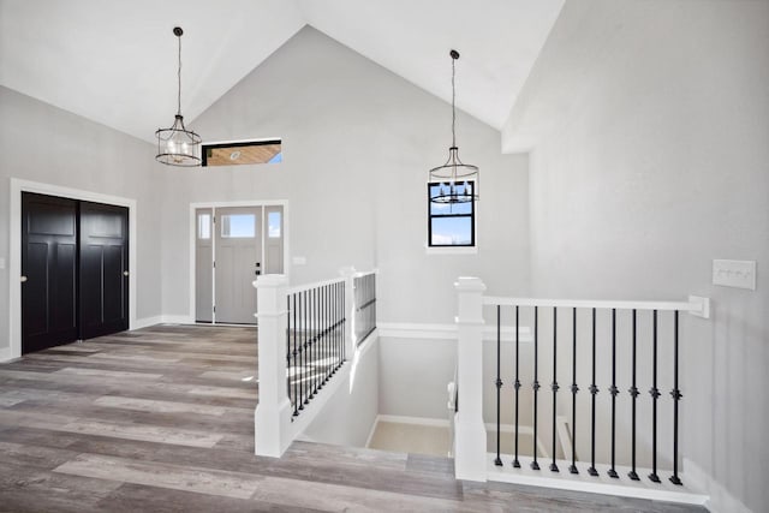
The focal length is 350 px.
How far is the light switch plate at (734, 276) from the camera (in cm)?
149.0
